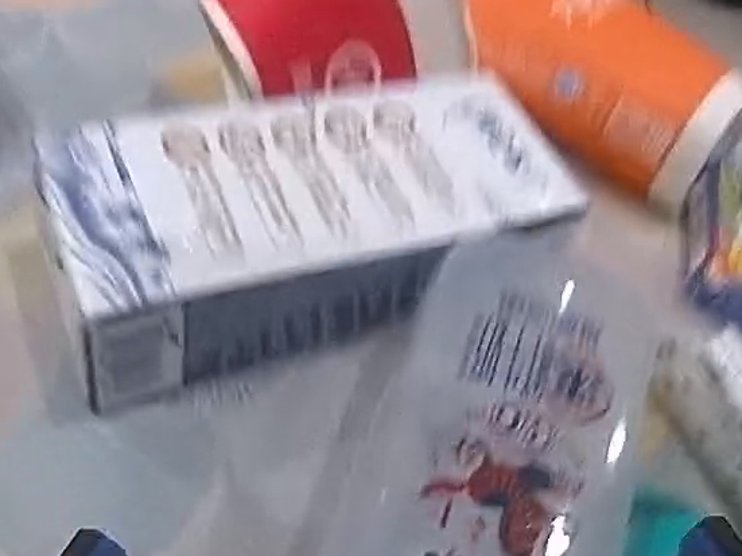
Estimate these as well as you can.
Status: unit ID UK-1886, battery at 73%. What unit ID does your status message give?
The unit ID is UK-1886.

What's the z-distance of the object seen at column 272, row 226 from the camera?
7 inches

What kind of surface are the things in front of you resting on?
A pale, light-coloured surface

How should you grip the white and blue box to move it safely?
Grip it gently across its narrow sides so that the box isn't crushed.

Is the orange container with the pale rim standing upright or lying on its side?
Lying on its side

